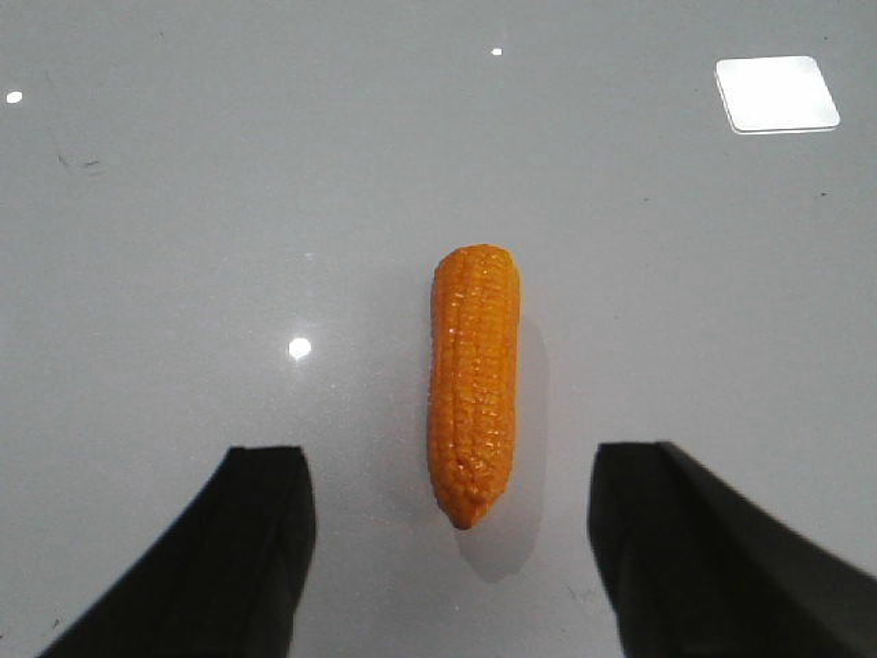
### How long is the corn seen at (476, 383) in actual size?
13.3 cm

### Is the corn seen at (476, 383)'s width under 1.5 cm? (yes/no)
no

